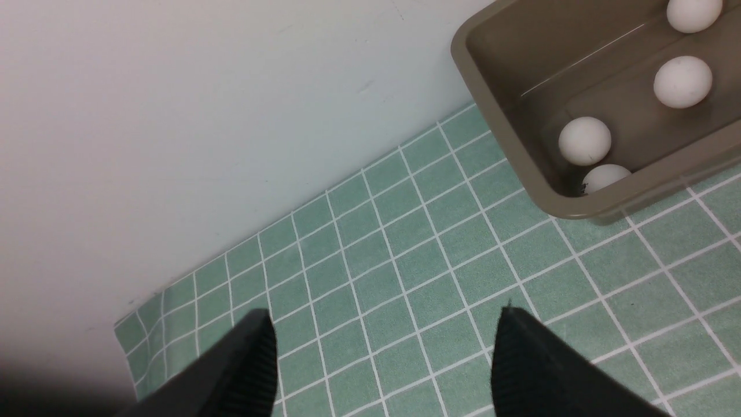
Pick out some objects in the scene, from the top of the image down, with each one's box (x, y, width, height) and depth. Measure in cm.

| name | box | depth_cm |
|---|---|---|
| brown tray | [452, 0, 289, 218] | 48.5 |
| white ball | [654, 56, 59, 53] | 40.6 |
| white ball | [559, 116, 52, 50] | 42.4 |
| white ball | [582, 164, 49, 30] | 41.1 |

